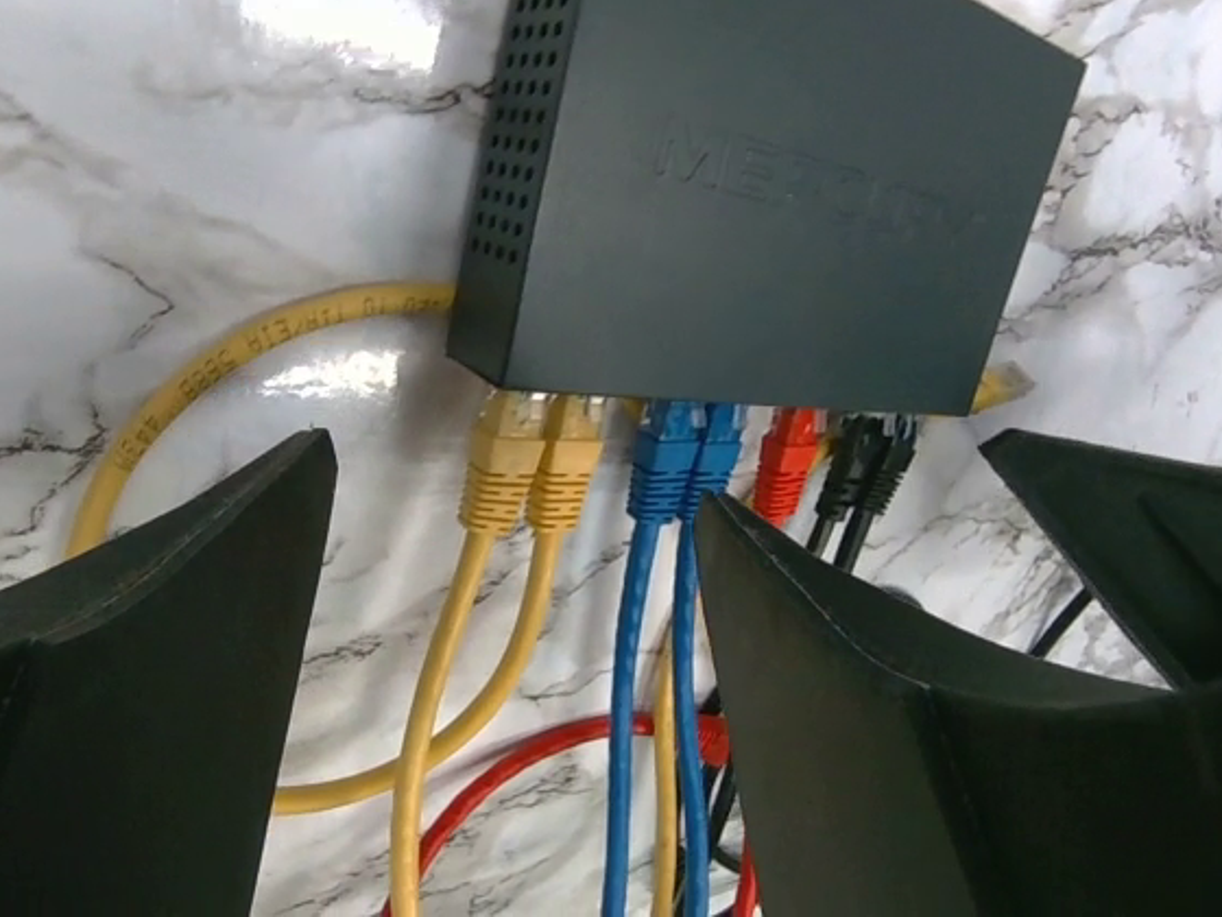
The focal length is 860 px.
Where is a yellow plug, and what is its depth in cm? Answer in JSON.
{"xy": [505, 446], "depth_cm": 17.1}
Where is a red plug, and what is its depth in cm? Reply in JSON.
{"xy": [791, 442], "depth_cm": 22.0}
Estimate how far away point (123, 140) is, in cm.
13.9
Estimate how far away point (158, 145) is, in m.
0.142
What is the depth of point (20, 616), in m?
0.084
